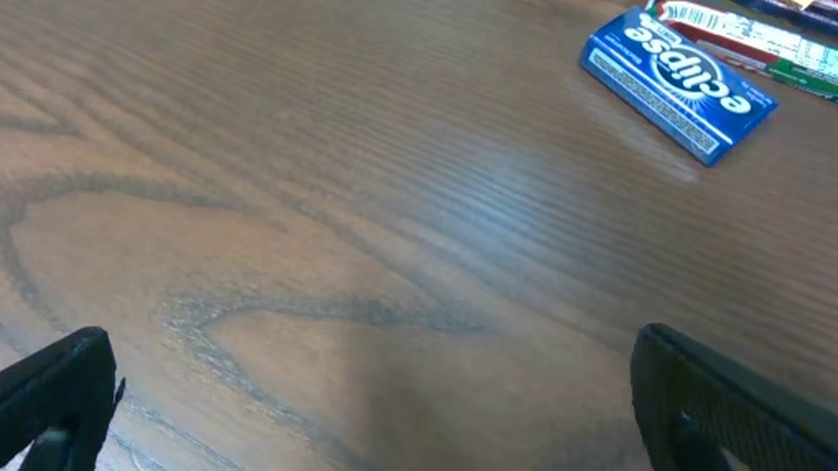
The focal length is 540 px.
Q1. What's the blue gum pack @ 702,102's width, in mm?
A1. About 37 millimeters

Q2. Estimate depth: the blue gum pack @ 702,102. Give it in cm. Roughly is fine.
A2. About 23 centimeters

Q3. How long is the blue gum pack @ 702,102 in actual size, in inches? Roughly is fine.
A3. About 3 inches

